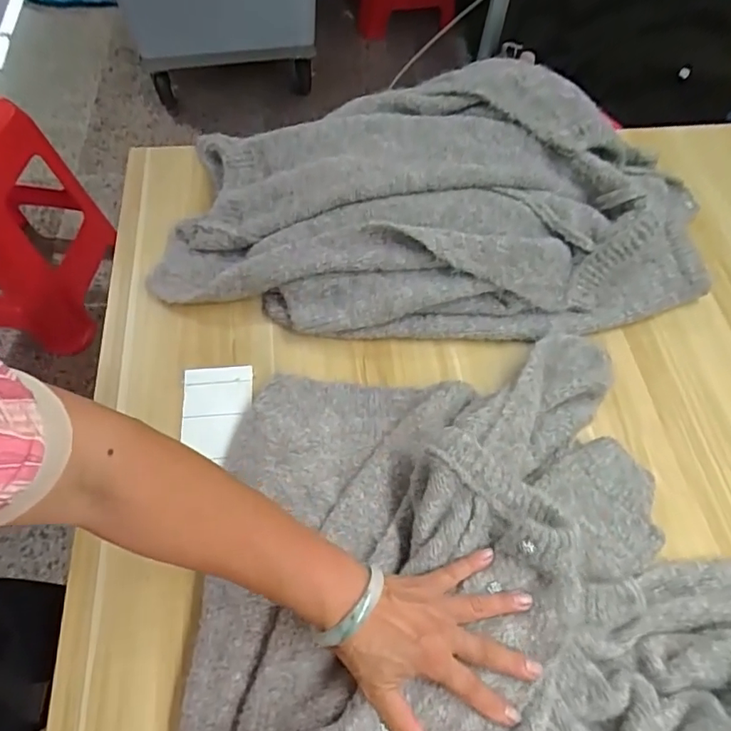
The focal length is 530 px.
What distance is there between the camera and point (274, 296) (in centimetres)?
62.4

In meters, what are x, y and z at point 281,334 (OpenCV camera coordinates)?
(-0.099, -0.037, 0.624)

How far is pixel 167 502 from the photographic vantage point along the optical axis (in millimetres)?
328

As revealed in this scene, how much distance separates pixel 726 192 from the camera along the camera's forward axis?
762 millimetres

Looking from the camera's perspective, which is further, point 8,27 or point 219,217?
point 8,27

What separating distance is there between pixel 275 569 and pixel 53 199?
1.492m

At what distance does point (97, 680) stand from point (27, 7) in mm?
2416

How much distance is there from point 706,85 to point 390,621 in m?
1.934

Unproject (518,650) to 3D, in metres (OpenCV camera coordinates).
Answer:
(0.122, 0.228, 0.420)

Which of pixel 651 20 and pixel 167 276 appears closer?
pixel 167 276

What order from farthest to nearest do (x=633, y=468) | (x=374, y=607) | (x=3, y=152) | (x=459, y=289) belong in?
(x=3, y=152) → (x=459, y=289) → (x=633, y=468) → (x=374, y=607)

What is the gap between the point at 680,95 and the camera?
5.402 ft

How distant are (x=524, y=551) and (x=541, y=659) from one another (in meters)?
0.084

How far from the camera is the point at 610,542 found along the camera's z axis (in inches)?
19.72

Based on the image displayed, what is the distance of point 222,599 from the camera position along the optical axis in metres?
0.458

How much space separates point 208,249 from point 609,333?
0.507 metres

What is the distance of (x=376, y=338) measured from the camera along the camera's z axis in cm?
62.2

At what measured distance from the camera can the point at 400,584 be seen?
425 millimetres

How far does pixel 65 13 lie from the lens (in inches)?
75.90

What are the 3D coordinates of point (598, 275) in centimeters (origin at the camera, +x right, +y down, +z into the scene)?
(27.9, -10.8, 63.0)

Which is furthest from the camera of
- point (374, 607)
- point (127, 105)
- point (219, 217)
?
point (127, 105)

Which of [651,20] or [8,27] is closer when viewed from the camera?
[651,20]

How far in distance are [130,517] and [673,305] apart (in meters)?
0.645
